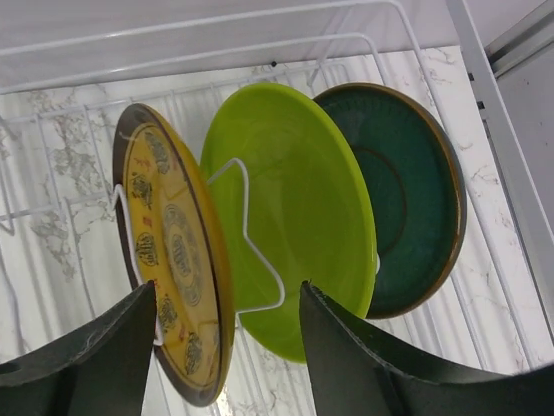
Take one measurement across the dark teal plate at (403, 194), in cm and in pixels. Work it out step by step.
Actual size ≈ 11.6 cm
Edge pixels: (375, 84), (427, 299)
Size in pixels = sqrt((427 - 375)^2 + (299 - 84)^2) = 221 px
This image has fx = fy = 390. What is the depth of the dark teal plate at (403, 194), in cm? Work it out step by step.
Distance from the camera = focal length * actual size / size in pixels = 390 * 11.6 / 221 = 20.5 cm
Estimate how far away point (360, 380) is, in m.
0.079
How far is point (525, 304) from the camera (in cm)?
33.3
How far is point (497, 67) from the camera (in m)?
0.379
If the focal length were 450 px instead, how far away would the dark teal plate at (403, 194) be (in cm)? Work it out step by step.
Distance from the camera = focal length * actual size / size in pixels = 450 * 11.6 / 221 = 23.6 cm
